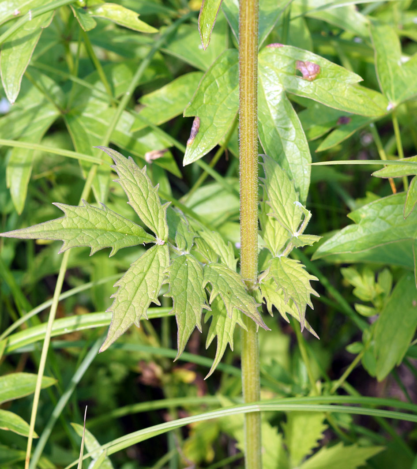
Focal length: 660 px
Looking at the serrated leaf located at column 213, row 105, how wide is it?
2.0 centimeters
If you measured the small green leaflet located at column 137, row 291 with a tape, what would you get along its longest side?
4.4 centimeters
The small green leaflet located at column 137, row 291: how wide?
1.7 centimeters
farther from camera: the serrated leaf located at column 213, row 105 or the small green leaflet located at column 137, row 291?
the serrated leaf
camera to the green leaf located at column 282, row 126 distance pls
28.7 centimeters
